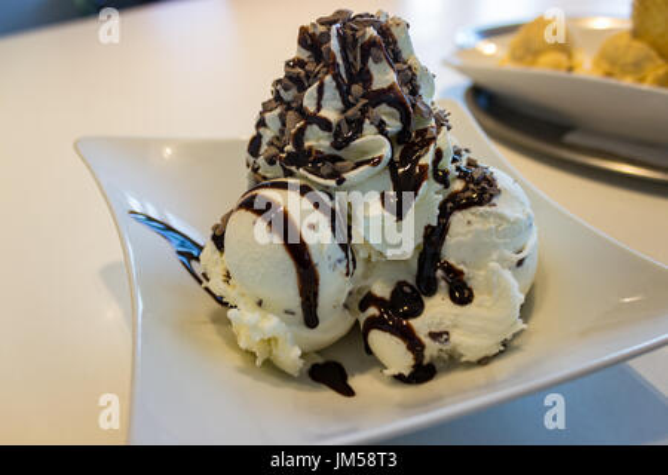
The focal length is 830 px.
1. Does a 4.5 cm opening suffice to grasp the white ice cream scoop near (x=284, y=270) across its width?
no
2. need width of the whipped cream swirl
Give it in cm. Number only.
6.3
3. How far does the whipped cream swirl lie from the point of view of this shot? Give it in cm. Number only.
27.8
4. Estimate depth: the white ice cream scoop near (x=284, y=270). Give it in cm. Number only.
26.3
